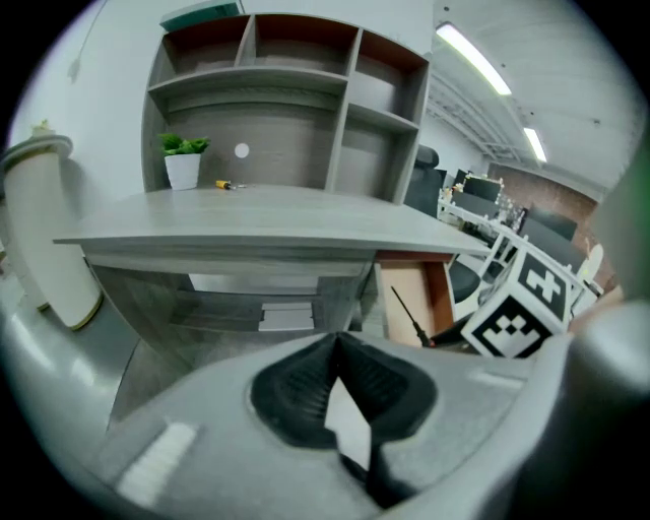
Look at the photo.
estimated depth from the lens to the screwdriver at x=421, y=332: 8.0 inches.
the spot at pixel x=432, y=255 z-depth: 10.5 inches.
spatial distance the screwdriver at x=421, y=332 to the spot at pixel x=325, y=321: 15.4 inches.
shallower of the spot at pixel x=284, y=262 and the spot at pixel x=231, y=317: The spot at pixel x=284, y=262.
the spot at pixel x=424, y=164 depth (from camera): 32.4 inches.
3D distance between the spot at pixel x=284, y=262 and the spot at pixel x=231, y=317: 18.3 inches.
